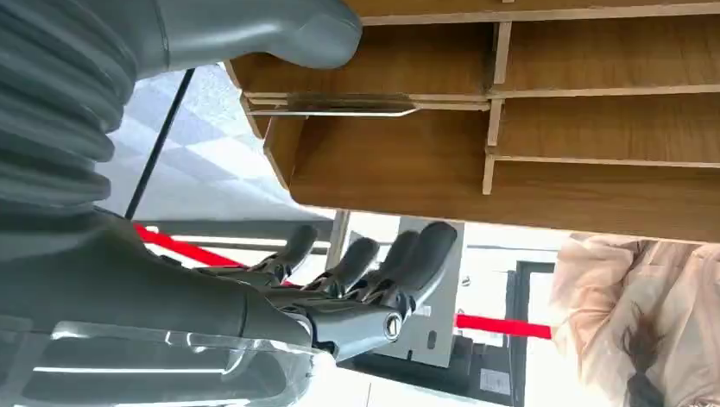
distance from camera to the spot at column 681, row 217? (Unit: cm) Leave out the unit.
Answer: 14.1
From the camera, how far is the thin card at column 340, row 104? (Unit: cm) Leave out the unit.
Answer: 14.7
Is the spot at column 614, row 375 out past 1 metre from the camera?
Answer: nope
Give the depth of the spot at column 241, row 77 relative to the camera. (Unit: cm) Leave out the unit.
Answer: 15.4
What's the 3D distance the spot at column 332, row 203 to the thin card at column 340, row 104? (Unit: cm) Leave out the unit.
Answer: 5.3
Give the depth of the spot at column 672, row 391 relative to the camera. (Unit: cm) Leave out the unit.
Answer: 58.0
